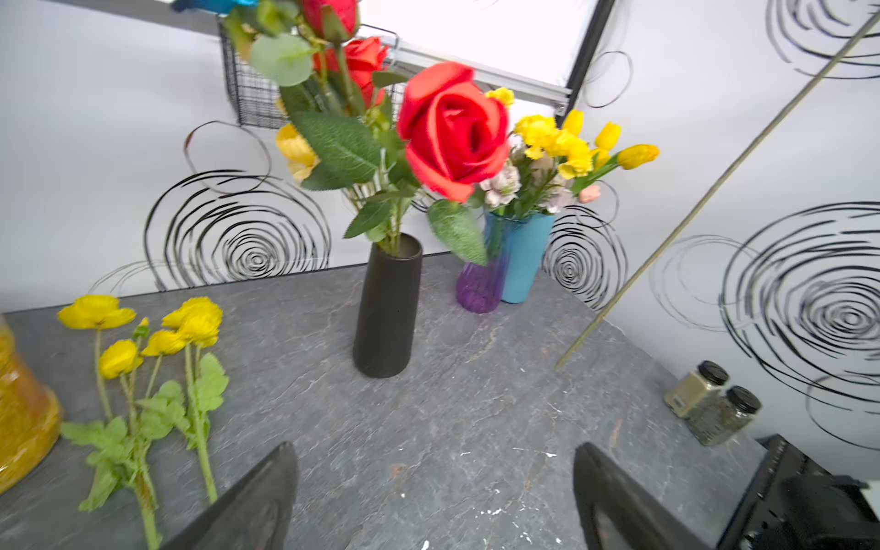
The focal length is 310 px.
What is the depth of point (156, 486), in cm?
33.3
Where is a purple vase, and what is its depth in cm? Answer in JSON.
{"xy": [481, 279], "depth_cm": 66.0}
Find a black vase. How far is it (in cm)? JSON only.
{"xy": [389, 299], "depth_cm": 42.2}
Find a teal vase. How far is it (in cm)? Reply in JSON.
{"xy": [527, 241], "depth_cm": 64.6}
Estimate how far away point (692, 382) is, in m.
0.55
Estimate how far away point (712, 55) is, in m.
0.60
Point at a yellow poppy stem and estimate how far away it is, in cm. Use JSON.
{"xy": [102, 390], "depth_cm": 37.9}
